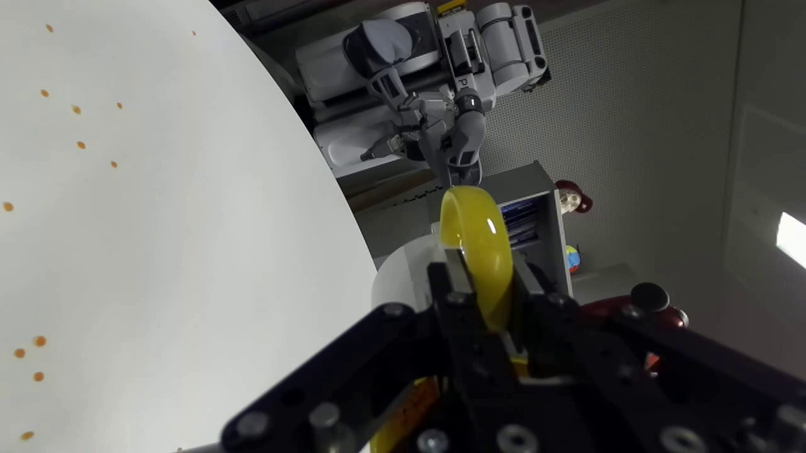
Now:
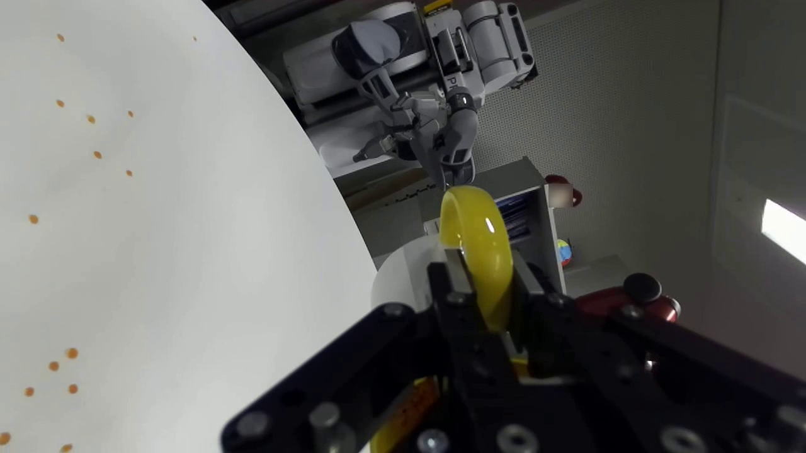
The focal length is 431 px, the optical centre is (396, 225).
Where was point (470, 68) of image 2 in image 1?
[481, 70]
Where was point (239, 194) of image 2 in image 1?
[232, 189]
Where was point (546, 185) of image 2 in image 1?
[556, 190]
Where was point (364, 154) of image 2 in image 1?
[372, 153]
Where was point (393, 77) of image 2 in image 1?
[403, 76]
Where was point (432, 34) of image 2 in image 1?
[444, 35]
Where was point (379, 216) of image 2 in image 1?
[385, 217]
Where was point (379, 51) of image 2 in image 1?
[390, 51]
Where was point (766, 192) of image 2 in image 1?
[781, 205]
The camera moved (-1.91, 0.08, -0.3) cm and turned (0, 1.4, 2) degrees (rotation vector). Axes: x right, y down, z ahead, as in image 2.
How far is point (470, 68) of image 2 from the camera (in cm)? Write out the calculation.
In image 1: (481, 70)
Lens distortion: small
Without the rotation = (481, 70) rotated by (0, -1.4, -2) degrees = (465, 68)
Disparity in x = 465 - 470 = -5 px, too small to triangulate
Depth ≈ 175.7 cm
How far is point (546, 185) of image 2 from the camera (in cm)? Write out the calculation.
In image 1: (556, 190)
Lens distortion: small
Without the rotation = (556, 190) rotated by (0, -1.4, -2) degrees = (543, 185)
Disparity in x = 543 - 546 = -3 px, too small to triangulate
Depth ≈ 239.1 cm
